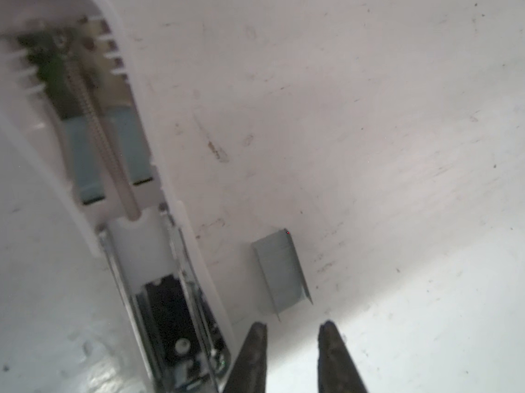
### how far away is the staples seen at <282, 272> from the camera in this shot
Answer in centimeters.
Somewhere near 11.0 cm.

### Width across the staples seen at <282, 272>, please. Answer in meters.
About 0.014 m across.

